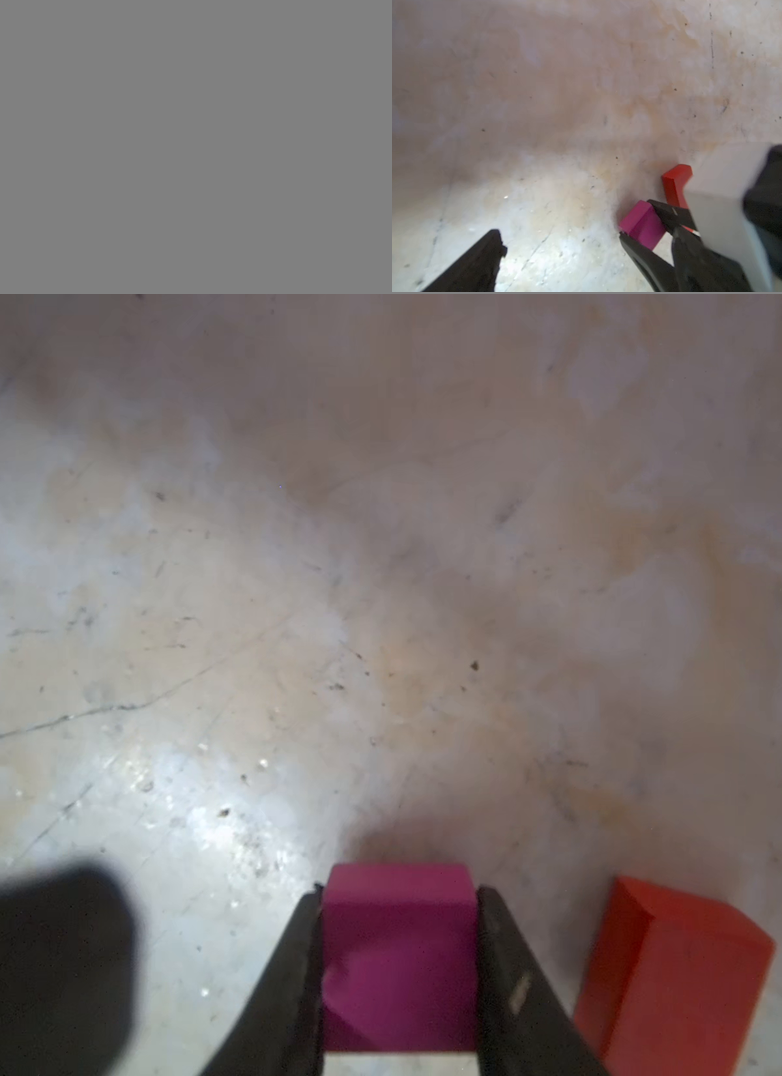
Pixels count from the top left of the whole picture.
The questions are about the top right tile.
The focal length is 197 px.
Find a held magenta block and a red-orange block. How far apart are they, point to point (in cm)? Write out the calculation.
Held magenta block: pixel (639, 222), depth ≈ 16.1 cm
Red-orange block: pixel (677, 182), depth ≈ 18.8 cm
Offset across the image ≈ 5.0 cm
Depth offset = 18.8 − 16.1 = 2.7 cm
Distance = √(offset across the image² + depth offset²) = √(5.0² + 2.7²) = 5.7 cm
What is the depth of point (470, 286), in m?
0.072
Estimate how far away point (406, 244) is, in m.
0.110
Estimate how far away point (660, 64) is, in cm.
19.4
